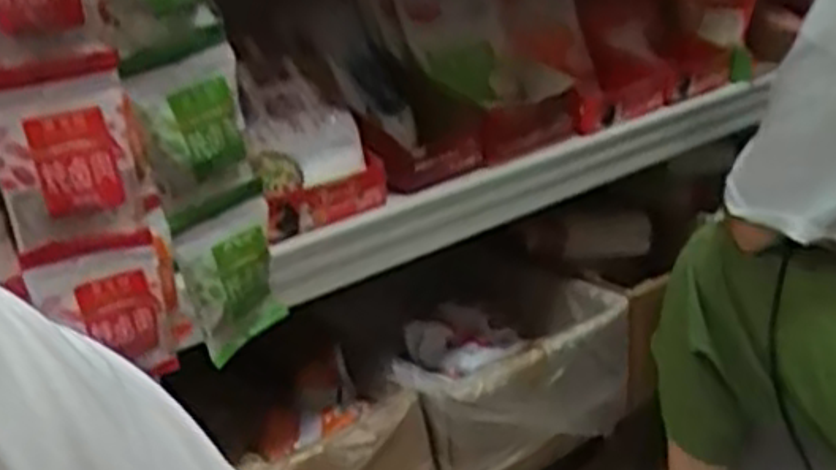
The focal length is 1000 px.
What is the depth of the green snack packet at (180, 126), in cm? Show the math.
Edge pixels: (176, 61), (219, 193)
Physical size ≈ 10.2 cm
Apparent size = sqrt((219 - 176)^2 + (193 - 61)^2) = 139 px
Depth = focal length * physical size / apparent size = 1000 * 10.2 / 139 = 73.4 cm
